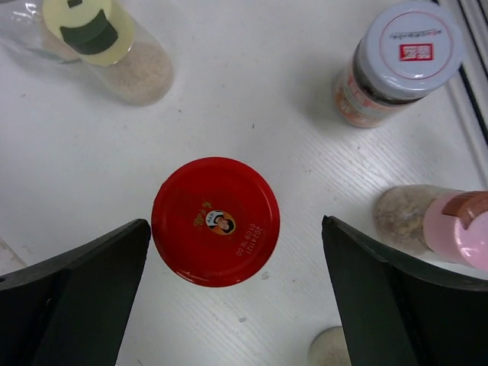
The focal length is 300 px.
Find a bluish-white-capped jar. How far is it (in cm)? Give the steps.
Location: (404, 52)
Edge pixels: (371, 24), (417, 99)
Apparent span = sqrt((417 - 371)^2 + (99 - 24)^2) = 88 px
Physical span: about 5.8 cm
Depth = focal length * physical span / apparent span = 300 * 5.8 / 88 = 19.8 cm
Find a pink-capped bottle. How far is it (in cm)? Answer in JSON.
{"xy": [457, 229], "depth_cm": 17.3}
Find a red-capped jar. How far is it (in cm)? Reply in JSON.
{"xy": [216, 221], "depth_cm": 15.0}
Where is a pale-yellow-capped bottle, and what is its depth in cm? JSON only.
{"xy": [99, 38], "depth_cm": 19.6}
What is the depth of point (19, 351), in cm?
6.6
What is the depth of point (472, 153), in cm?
27.5
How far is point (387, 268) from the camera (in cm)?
8.3
